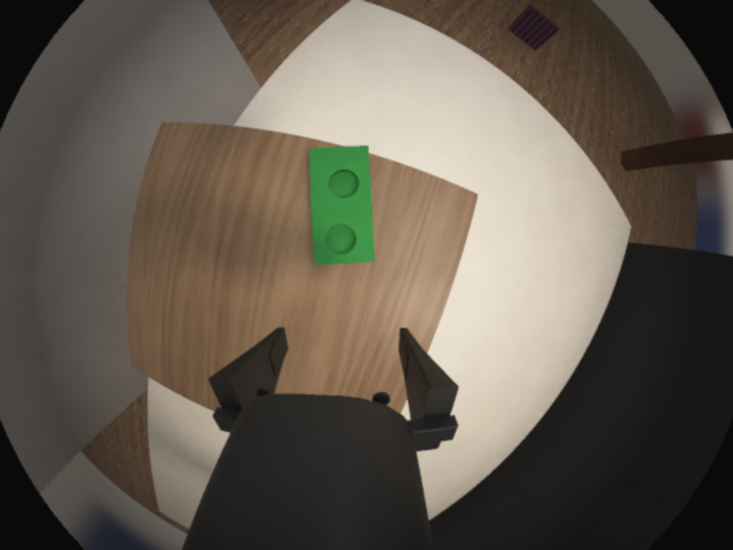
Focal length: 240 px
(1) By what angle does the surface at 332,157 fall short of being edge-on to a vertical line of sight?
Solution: Around 90°.
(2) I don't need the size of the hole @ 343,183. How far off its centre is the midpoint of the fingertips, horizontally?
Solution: Around 0.104 m.
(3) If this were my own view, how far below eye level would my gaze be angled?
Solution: Around 81°.
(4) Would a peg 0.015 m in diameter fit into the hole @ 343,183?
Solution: Yes.
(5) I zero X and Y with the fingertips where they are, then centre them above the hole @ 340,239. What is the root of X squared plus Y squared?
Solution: Around 0.053 m.
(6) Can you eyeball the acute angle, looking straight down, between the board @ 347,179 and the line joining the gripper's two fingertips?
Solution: Around 88°.
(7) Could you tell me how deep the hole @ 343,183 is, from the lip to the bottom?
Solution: Around 0.008 m.
